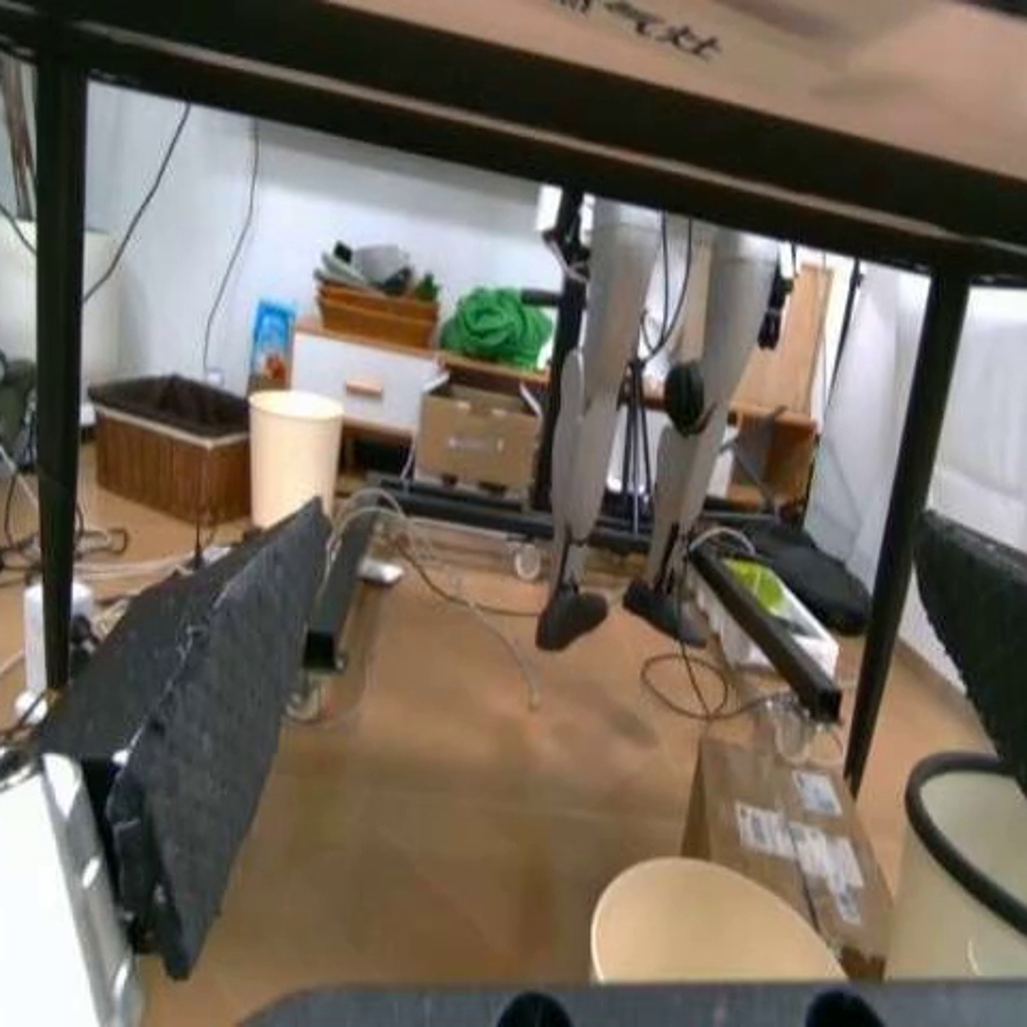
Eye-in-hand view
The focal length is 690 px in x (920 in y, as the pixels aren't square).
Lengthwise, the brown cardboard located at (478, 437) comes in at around 0.36 m.
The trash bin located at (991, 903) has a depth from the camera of 0.40 m.
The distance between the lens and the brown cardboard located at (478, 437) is 2.16 m.
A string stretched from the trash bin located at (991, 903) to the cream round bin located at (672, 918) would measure 0.34 m.
